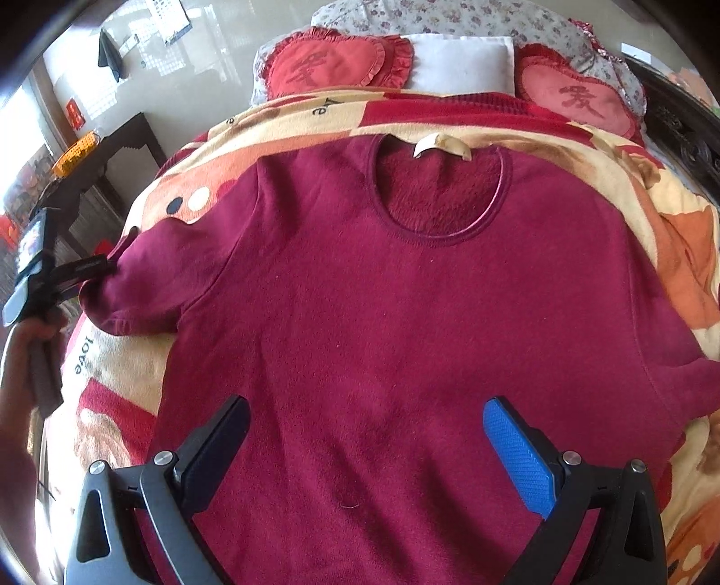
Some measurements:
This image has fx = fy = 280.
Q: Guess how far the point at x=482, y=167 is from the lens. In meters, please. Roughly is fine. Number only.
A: 0.17
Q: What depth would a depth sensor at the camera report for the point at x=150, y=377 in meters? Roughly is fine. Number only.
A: 0.20
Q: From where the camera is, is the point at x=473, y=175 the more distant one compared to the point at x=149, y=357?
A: no
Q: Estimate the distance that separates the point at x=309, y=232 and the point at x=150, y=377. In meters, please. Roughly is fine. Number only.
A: 0.20
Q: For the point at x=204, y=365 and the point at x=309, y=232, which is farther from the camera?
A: point at x=309, y=232
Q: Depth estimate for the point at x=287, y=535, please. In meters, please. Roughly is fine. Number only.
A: 0.12
